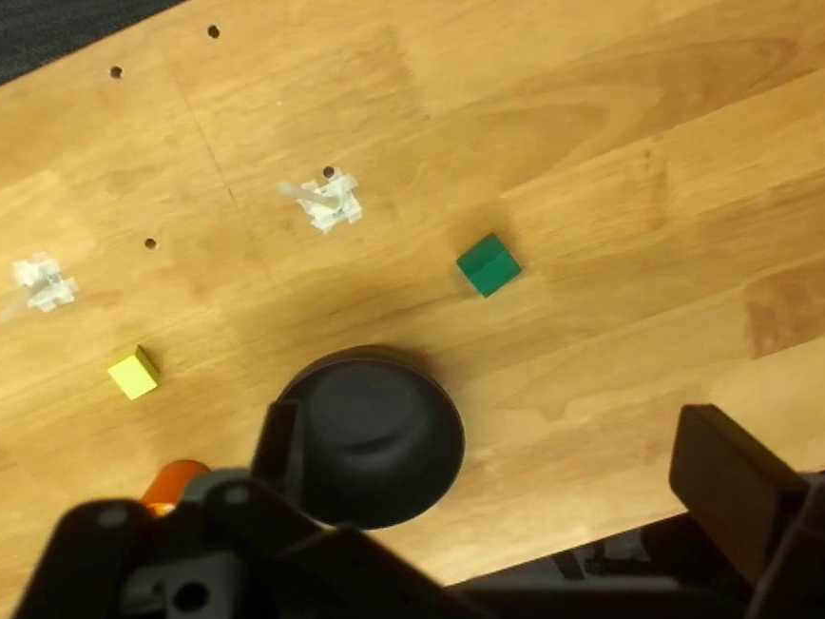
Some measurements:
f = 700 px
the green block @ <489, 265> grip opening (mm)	39
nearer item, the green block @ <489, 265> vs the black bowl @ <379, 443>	green block
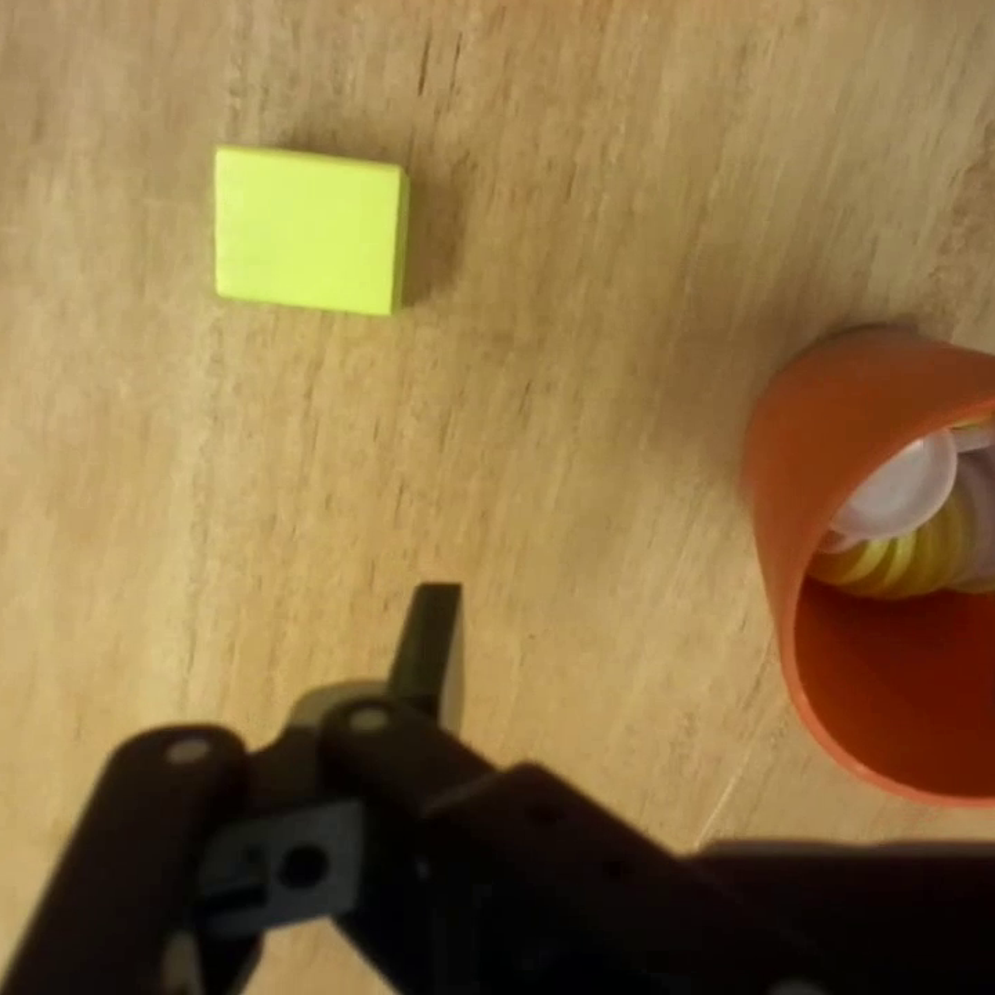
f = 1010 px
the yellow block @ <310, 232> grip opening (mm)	36
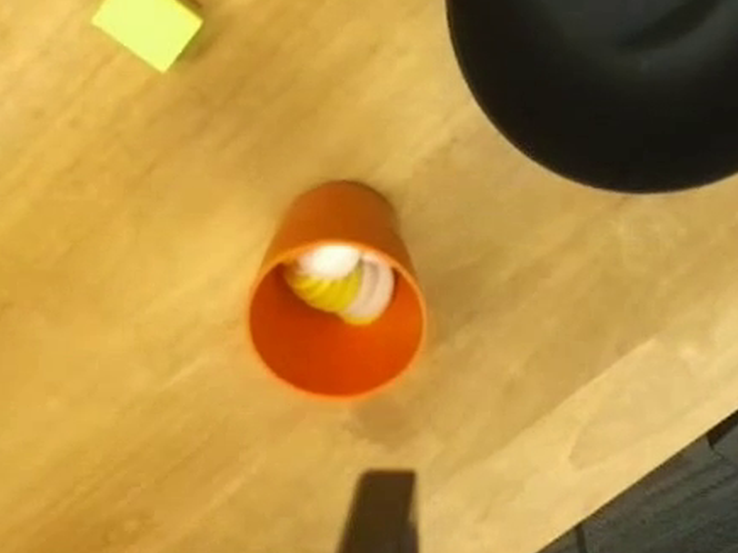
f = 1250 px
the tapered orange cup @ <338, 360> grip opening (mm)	80
